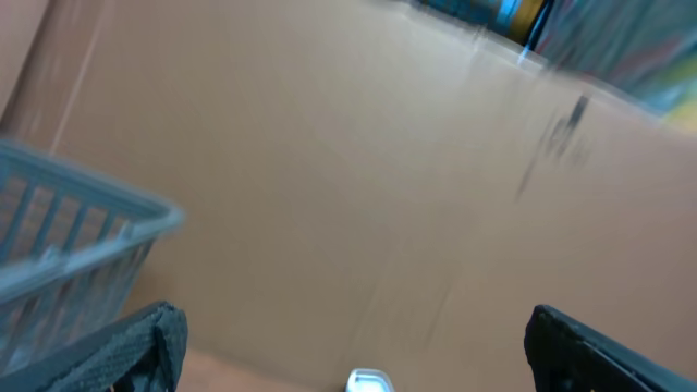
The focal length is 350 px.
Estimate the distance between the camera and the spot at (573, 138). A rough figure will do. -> Approximately 28 inches.
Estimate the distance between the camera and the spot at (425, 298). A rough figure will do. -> Approximately 28 inches.
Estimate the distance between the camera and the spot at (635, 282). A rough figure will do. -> Approximately 29 inches.
